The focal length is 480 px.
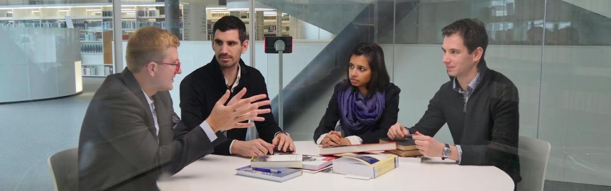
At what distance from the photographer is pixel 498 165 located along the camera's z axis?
87.5 inches

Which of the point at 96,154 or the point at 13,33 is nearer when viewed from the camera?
the point at 96,154

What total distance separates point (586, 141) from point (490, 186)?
7.19 feet

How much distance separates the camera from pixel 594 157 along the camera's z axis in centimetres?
342

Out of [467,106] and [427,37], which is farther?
[427,37]

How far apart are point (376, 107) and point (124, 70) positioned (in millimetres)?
1508

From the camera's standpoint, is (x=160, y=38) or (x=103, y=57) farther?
(x=103, y=57)

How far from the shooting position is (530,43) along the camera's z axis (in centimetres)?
365

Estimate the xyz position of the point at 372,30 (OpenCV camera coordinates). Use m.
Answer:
(0.66, -0.64, 4.70)

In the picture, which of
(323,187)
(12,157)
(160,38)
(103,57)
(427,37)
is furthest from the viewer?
(427,37)

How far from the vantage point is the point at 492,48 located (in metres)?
3.90

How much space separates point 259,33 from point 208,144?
2842mm

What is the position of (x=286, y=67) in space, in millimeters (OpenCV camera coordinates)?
(-189, -282, 4766)

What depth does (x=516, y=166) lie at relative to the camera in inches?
118

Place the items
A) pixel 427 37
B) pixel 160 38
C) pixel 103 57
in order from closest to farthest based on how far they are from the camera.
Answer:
pixel 160 38 → pixel 103 57 → pixel 427 37

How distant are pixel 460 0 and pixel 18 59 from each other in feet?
11.0

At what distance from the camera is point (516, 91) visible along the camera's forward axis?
3320 mm

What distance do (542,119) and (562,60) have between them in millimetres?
466

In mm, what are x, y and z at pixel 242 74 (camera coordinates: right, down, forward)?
(-369, -123, 2797)

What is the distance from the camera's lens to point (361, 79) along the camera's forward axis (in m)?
2.88

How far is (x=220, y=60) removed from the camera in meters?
2.74

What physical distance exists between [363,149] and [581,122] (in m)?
2.15

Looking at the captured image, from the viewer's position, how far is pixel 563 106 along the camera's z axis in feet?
11.5
